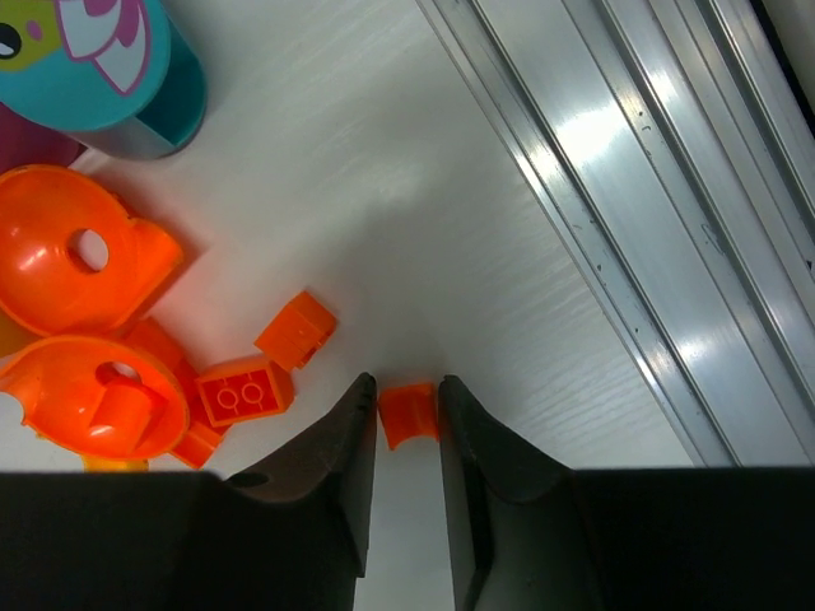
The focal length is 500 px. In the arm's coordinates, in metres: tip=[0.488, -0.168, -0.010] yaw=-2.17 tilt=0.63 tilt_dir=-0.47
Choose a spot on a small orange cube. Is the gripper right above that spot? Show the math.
Small orange cube: pixel (298, 331)
Going straight down, the gripper lands at: (407, 387)
Gap right in the image ≈ -0.029 m
Gap up in the image ≈ 0.019 m
Image right, in the arm's axes = (cos(yaw), sin(yaw)) = (cos(-2.17), sin(-2.17)) = (-0.564, -0.826)
Image up, in the arm's axes = (-sin(yaw), cos(yaw)) = (0.826, -0.564)
Move = gap right × image right + gap up × image up = -0.029 × (-0.564, -0.826) + 0.019 × (0.826, -0.564) = (0.032, 0.013) m
Target = tip + move = (0.488, -0.168) + (0.032, 0.013) = (0.520, -0.155) m
Distance to move = √(0.032² + 0.013²) = 0.035 m
Lined up (within 0.02 m)? 0.035 ≥ 0.02, so no
